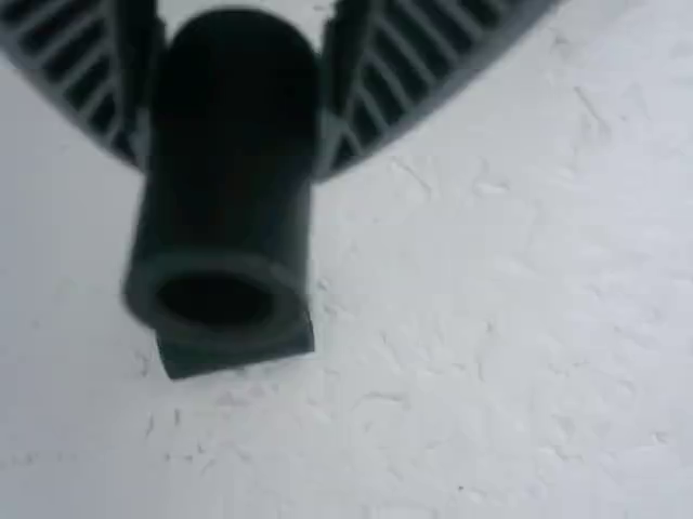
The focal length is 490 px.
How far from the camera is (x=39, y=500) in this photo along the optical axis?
0.770 ft

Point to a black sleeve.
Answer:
[222,249]

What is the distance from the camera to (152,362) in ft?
0.796

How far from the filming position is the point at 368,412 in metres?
0.227

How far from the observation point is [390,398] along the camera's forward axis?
227 mm

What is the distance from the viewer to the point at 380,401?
0.227 meters
